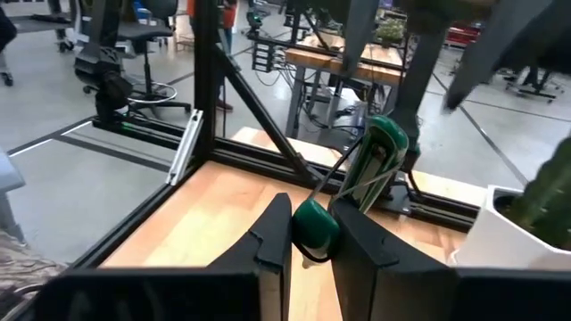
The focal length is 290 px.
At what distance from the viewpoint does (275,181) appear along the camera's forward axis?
583 millimetres

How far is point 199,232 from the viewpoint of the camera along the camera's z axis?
441 millimetres

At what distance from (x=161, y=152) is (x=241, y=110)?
77.6 cm

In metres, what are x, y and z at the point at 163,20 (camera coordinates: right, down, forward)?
(-1.024, -1.177, 2.450)

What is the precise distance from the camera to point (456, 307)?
3.7cm

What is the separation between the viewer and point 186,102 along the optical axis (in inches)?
111.09

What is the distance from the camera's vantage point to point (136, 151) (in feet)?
6.801

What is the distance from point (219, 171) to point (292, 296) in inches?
11.67

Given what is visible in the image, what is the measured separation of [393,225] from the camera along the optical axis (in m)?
0.519

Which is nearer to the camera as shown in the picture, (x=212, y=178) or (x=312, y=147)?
(x=212, y=178)

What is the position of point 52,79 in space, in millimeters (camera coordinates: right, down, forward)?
(-2375, -811, 2938)

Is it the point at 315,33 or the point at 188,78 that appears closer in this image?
the point at 315,33

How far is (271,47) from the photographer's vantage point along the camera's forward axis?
184.9 centimetres

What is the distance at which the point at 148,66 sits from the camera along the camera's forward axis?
8.459ft

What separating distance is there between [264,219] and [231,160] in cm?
52.8

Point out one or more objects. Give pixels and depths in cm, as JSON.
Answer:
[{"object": "green loop handle", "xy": [314, 223], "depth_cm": 8.9}]

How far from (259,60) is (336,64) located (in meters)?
0.541

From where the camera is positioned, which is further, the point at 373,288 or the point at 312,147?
the point at 312,147
